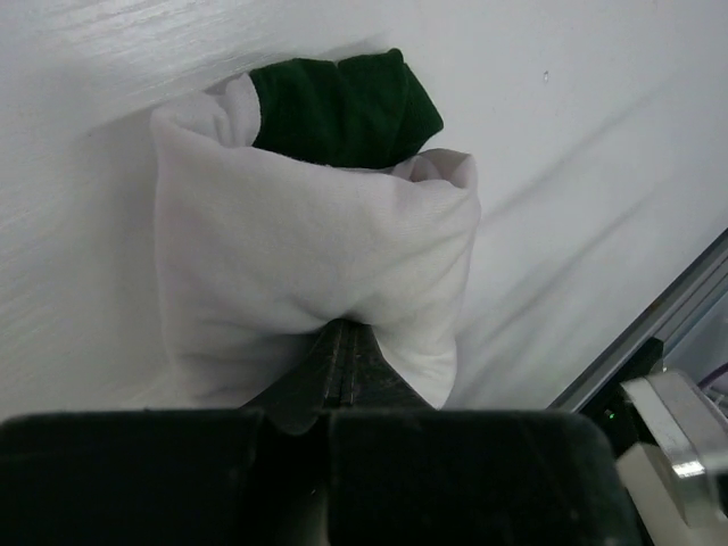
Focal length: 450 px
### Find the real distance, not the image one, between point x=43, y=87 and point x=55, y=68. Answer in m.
0.005

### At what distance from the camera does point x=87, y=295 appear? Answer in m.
0.124

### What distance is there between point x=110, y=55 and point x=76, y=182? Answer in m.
0.033

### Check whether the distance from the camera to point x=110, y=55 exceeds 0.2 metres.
no

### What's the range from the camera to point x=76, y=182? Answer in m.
0.113

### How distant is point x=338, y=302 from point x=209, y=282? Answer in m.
0.034

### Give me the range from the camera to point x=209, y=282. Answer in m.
0.117

